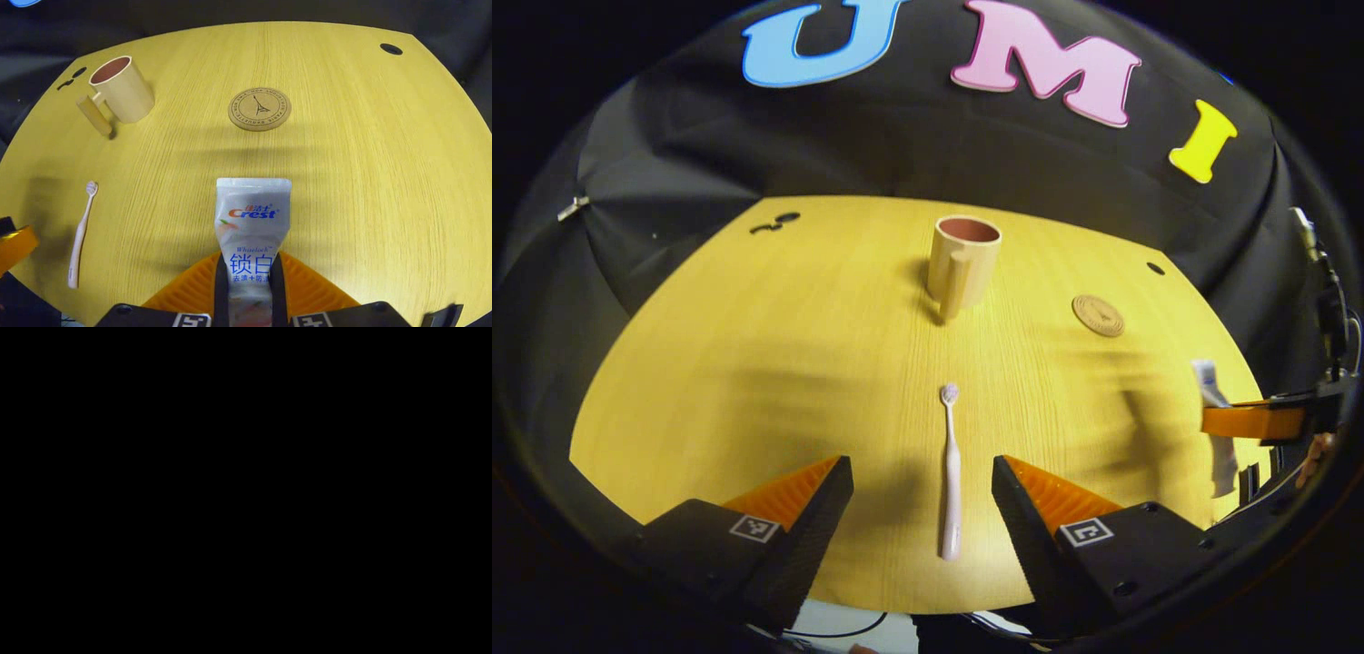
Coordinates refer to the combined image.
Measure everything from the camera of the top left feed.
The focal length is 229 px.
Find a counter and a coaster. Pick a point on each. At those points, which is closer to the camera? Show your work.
Counter: pixel (396, 178), depth ~ 24.4 cm
Coaster: pixel (259, 109), depth ~ 33.1 cm
Comparison: 24.4 < 33.1
Answer: counter
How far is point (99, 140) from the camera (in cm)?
34.4
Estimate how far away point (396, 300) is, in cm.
16.1
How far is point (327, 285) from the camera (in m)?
0.09
